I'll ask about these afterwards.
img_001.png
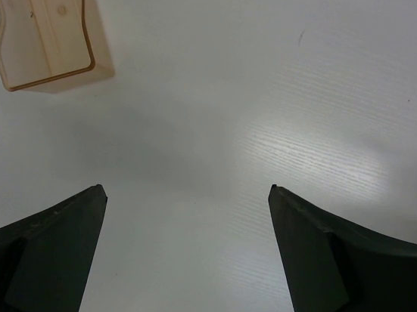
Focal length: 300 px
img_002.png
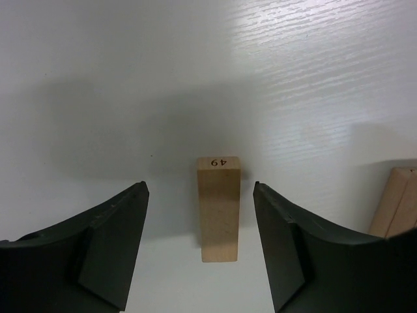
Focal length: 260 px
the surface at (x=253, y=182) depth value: 16.0 cm
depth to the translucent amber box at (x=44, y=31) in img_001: 29.3 cm
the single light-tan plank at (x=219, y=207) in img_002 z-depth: 15.0 cm
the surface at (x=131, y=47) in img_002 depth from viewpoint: 12.2 cm
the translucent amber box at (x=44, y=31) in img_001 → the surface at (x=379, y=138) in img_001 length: 35.4 cm
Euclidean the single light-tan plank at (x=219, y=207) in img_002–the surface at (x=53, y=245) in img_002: 9.9 cm
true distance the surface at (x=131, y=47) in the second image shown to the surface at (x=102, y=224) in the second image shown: 8.3 cm
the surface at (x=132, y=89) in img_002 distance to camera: 13.1 cm
